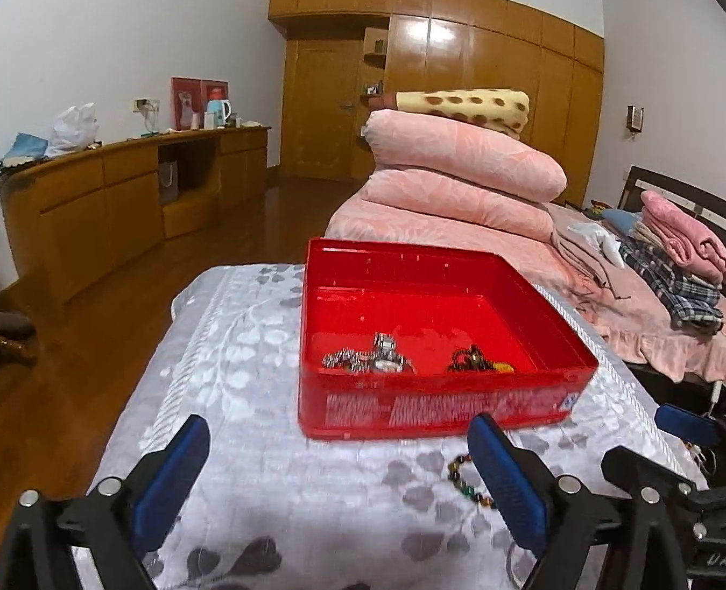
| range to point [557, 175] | 0.861 m. |
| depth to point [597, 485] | 0.189 m. |
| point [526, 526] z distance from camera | 0.061 m. |
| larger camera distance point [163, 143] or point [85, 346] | Point [163, 143]. |
